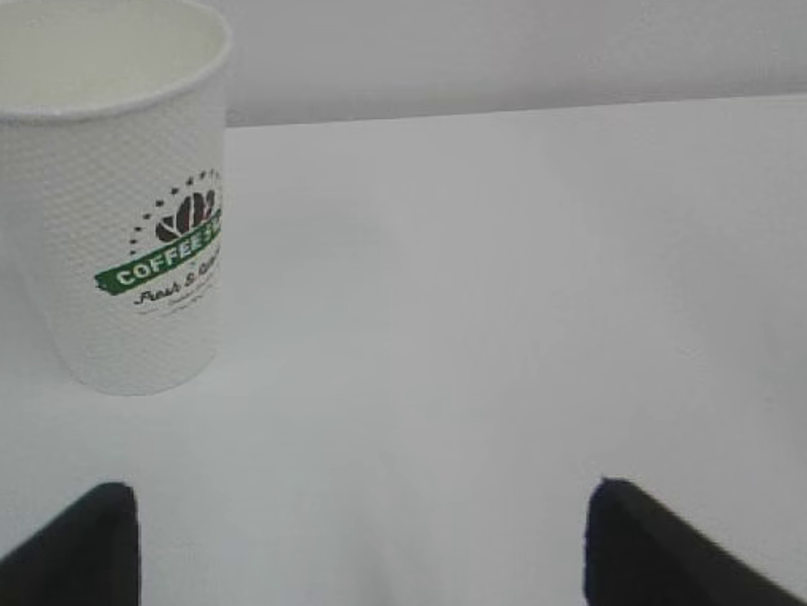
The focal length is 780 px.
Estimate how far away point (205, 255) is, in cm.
25.5
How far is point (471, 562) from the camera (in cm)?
23.2
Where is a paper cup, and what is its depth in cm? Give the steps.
Location: (124, 156)
Edge pixels: (2, 232), (223, 120)
Apparent size = sqrt((223 - 2)^2 + (232 - 120)^2) = 248 px
Real size: about 7.1 cm
Depth = focal length * real size / apparent size = 780 * 7.1 / 248 = 22.3 cm
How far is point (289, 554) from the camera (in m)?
0.232
